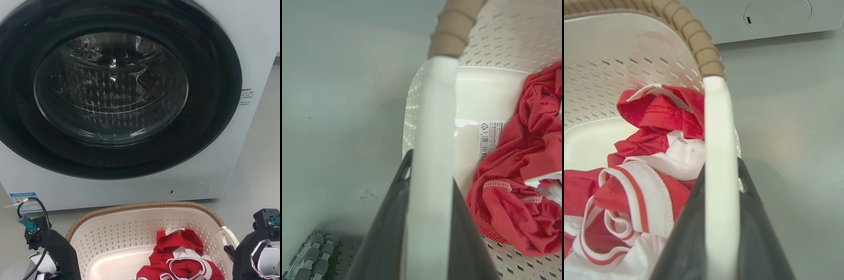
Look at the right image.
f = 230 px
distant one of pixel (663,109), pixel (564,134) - Pixel (564,134)
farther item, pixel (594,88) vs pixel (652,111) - Pixel (594,88)
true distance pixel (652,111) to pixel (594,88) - 8 cm
